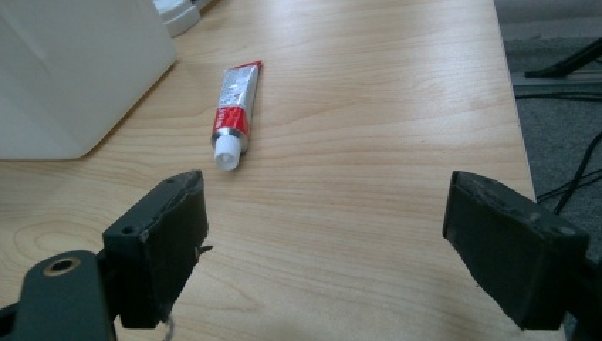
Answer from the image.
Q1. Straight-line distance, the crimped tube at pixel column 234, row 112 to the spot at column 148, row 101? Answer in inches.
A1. 5.0 inches

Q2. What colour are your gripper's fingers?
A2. My gripper's fingers are black.

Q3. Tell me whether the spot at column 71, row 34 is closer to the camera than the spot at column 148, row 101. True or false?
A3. true

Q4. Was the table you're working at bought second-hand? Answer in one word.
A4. Unknown

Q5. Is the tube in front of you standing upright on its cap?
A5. No, the tube is lying flat on the table.

